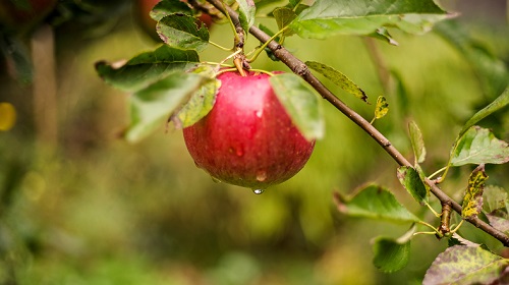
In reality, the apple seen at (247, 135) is 6cm wide.
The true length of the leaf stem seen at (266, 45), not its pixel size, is 3cm.
